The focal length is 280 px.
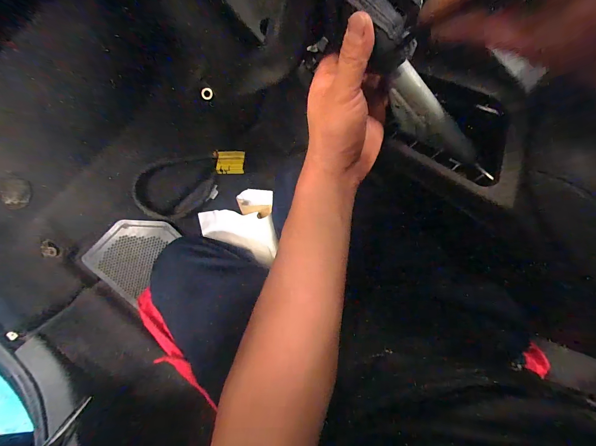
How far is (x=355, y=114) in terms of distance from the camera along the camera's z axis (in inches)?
8.72

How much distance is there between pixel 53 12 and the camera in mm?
351

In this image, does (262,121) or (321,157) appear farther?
(262,121)

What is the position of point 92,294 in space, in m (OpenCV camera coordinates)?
(-0.388, 0.135, 0.531)

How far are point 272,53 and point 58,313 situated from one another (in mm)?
602

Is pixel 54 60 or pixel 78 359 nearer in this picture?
pixel 54 60

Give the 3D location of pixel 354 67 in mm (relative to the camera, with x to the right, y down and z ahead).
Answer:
(42, -115, 207)

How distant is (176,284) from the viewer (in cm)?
43.8

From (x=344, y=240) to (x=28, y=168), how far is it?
565 mm

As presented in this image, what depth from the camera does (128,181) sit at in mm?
520

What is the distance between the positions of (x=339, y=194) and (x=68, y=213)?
0.563 m

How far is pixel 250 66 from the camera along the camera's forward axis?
1.689 feet

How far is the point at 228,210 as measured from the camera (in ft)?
1.807

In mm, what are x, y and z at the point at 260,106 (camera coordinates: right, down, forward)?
(-73, -226, 544)

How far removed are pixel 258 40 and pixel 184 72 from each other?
0.469 ft

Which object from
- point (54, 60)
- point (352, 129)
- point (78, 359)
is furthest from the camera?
point (78, 359)

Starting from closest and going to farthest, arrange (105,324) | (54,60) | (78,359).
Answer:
(54,60) → (78,359) → (105,324)

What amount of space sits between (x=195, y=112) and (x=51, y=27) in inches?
8.12

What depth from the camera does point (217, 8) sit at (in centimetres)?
45.7

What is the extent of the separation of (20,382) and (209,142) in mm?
519

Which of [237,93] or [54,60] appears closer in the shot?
[54,60]

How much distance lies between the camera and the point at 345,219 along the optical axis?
256 mm

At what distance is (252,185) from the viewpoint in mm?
566
